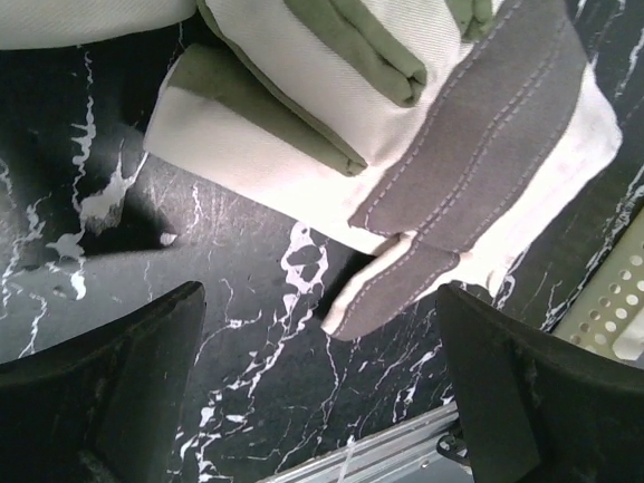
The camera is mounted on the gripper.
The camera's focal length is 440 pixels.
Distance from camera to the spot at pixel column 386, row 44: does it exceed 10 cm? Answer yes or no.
yes
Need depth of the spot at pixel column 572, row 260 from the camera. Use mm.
352
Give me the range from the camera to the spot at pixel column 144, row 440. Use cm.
10.0
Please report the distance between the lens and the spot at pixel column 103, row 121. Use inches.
4.9
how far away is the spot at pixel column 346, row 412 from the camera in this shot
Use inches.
11.7
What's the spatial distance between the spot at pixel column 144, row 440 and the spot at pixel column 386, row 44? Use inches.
5.4
